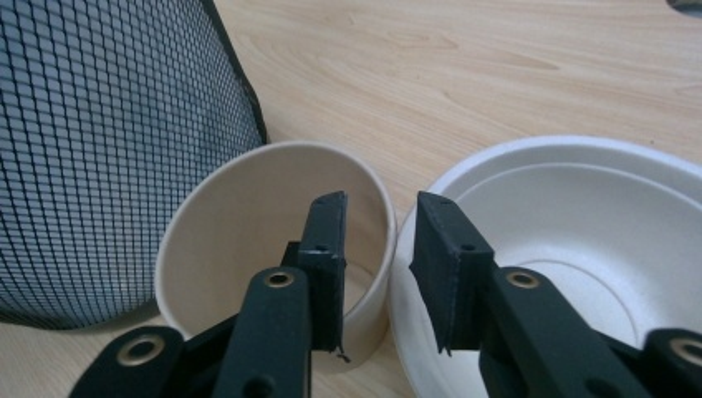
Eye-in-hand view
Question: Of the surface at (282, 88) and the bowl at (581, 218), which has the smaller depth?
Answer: bowl at (581, 218)

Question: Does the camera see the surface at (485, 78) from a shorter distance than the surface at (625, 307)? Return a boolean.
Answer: false

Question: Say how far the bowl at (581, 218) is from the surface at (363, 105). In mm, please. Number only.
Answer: 158

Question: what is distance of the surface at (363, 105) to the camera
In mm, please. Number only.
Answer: 262

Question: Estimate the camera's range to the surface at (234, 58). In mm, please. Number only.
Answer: 217

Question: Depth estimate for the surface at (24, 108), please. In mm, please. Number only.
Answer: 118

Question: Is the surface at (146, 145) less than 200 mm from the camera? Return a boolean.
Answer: true

